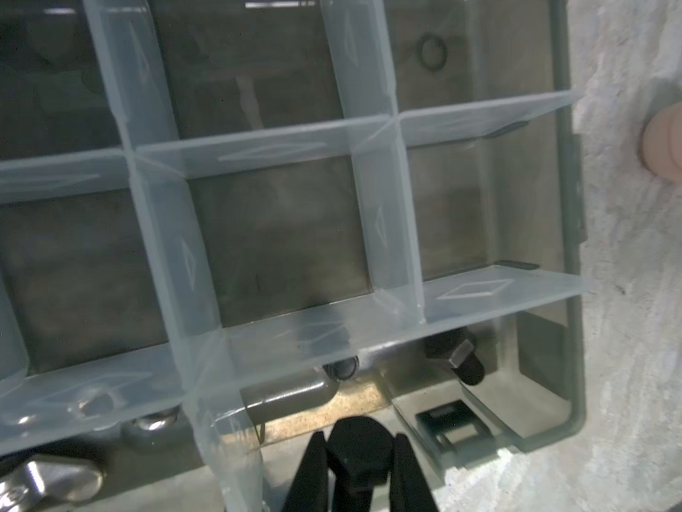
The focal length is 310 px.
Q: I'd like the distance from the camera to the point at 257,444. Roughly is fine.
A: 0.15 metres
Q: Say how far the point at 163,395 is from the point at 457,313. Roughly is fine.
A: 0.10 metres
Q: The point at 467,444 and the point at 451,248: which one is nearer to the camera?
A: the point at 467,444
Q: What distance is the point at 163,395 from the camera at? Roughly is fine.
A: 0.09 metres
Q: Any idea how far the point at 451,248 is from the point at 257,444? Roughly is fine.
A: 0.13 metres
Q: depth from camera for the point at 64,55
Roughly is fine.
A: 0.13 metres
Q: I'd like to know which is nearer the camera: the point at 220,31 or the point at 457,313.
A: the point at 457,313
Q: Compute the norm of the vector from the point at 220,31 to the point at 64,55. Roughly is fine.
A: 0.06 metres
